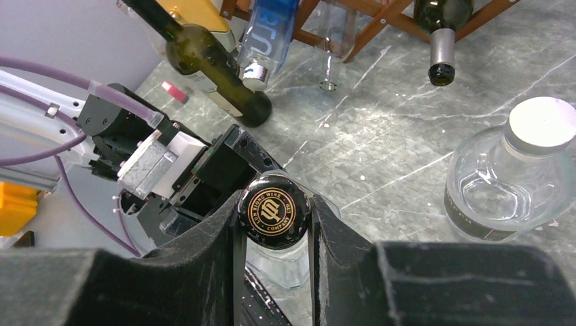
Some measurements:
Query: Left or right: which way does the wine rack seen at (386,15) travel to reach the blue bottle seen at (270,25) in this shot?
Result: left
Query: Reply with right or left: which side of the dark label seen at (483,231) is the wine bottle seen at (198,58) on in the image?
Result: left
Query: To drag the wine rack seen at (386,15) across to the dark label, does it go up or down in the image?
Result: down
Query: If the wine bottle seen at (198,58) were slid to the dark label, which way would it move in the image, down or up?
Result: down
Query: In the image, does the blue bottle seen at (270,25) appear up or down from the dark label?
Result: up
